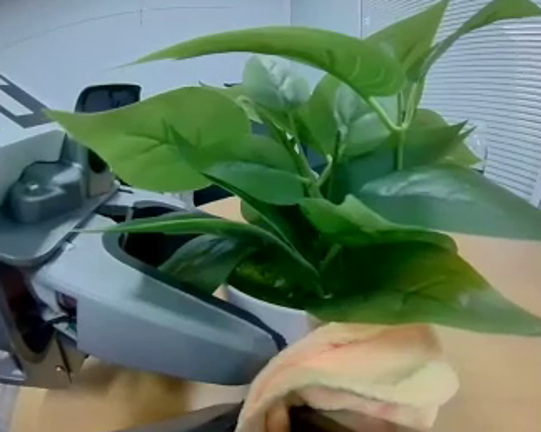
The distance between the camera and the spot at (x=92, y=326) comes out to 7 cm.
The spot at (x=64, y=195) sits 10 cm from the camera.
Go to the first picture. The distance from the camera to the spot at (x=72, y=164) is 11 cm.
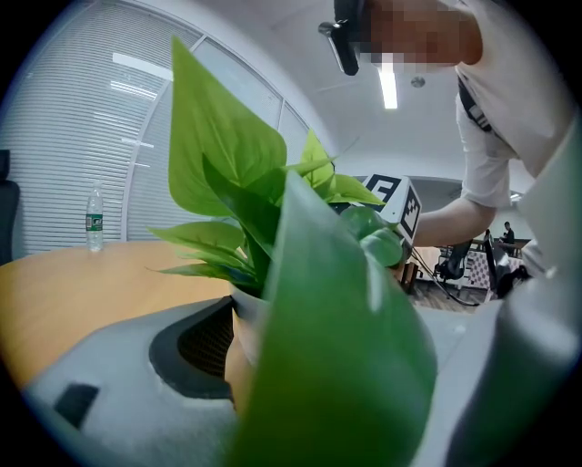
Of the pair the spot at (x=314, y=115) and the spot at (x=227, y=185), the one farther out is the spot at (x=314, y=115).
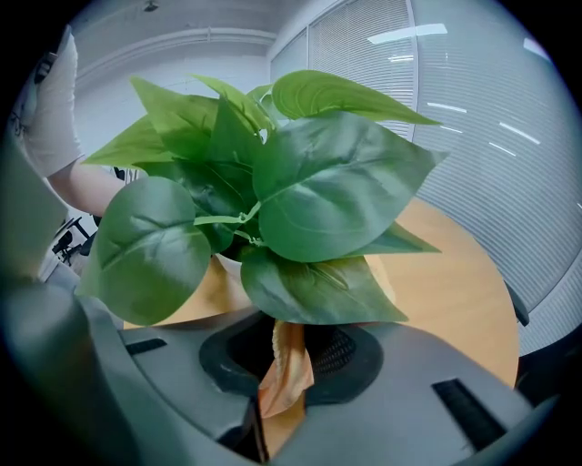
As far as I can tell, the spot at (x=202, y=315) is 14 cm from the camera.
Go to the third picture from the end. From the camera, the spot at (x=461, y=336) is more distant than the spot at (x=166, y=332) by 11 cm.
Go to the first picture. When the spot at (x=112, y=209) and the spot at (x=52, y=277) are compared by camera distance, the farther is the spot at (x=112, y=209).
